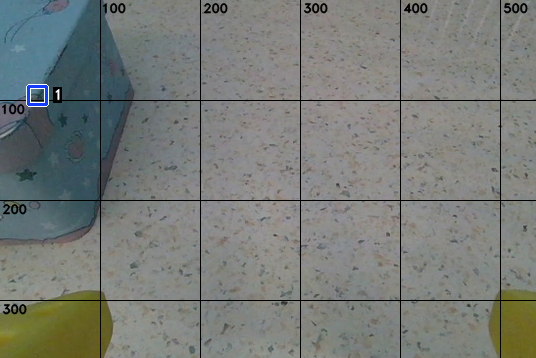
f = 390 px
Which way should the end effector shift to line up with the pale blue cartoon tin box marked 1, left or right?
Left

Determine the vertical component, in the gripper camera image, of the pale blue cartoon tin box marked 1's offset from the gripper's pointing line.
3.1 centimeters up

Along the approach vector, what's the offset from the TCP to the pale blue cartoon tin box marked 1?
Roughly 8.0 centimeters

